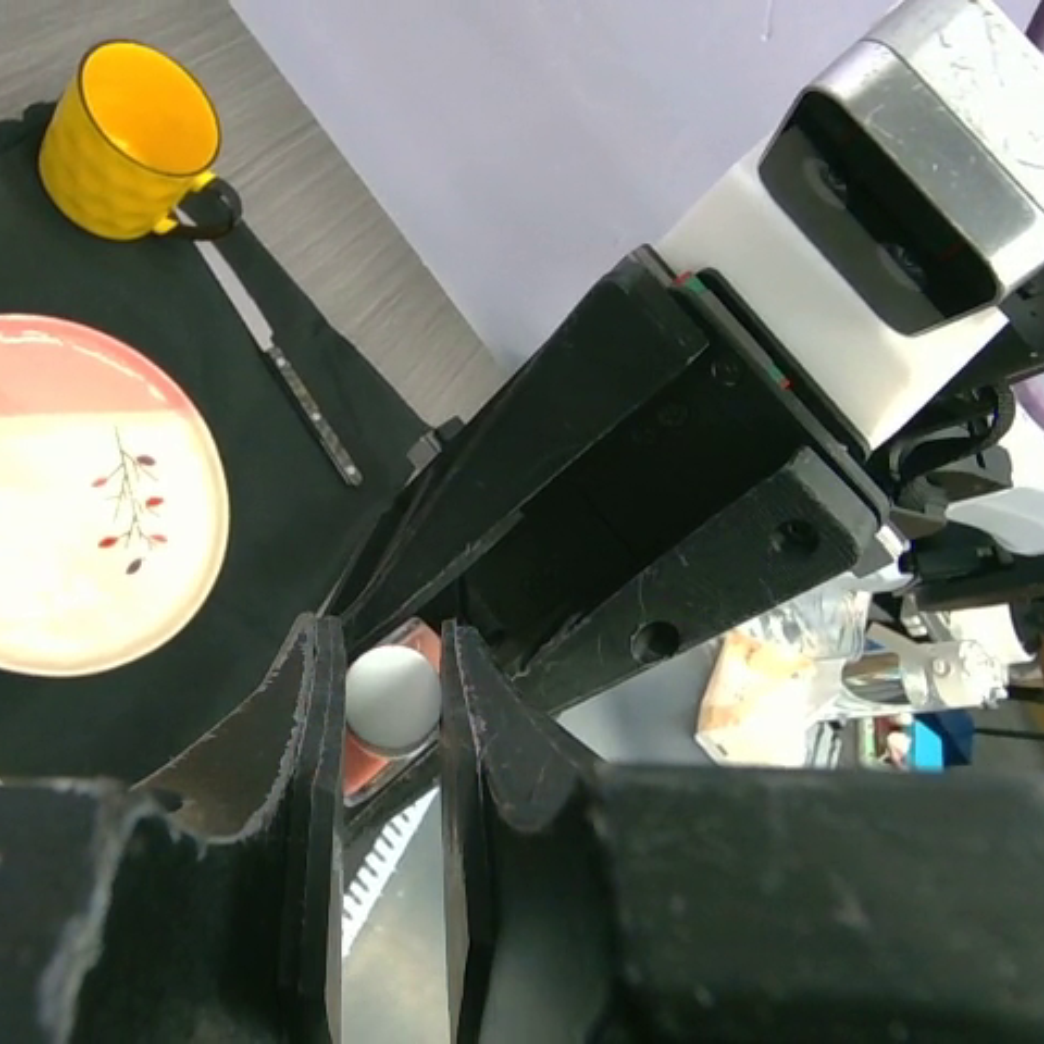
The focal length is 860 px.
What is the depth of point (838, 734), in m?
1.031
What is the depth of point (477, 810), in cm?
6.5
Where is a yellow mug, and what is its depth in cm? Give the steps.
Position in the image: (133, 135)
Opposite edges: (44, 139), (218, 139)
Apparent span = 218 - 44 = 174 px
Real span: about 10.3 cm
Distance = focal length * real span / apparent span = 860 * 10.3 / 174 = 50.9 cm
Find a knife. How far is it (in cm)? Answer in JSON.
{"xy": [229, 281], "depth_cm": 60.5}
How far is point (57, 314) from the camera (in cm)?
51.6
